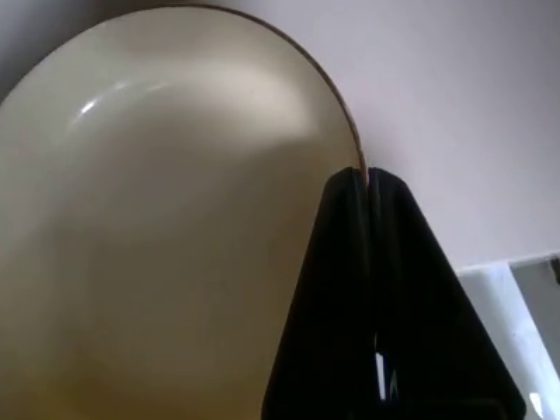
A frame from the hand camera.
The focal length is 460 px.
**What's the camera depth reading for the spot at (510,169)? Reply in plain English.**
That's 17.0 centimetres.

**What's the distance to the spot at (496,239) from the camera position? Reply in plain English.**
I'd estimate 17.5 centimetres.

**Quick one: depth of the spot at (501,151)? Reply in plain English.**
16.9 centimetres, roughly.

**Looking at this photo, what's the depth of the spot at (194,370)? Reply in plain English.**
Its depth is about 16.8 centimetres.

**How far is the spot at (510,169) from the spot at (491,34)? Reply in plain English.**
Roughly 5.2 centimetres.

